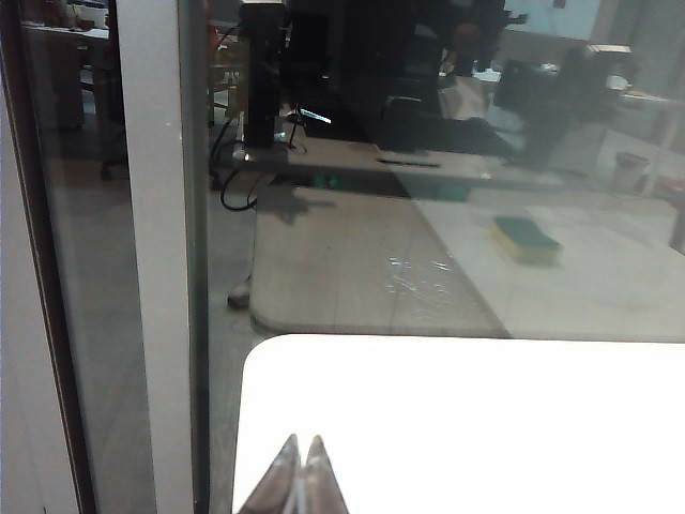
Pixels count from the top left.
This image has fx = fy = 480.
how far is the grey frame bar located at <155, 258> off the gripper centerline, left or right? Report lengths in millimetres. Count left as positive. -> +138
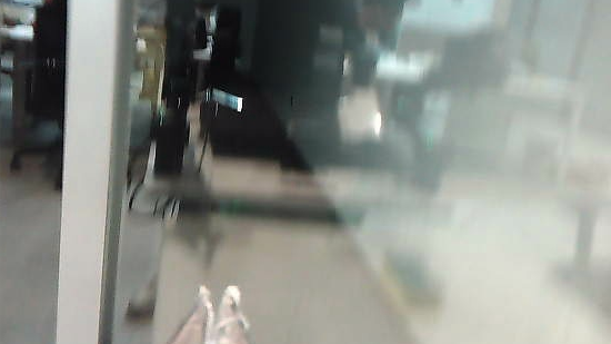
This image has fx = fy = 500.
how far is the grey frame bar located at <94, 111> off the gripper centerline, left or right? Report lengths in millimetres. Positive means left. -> +128
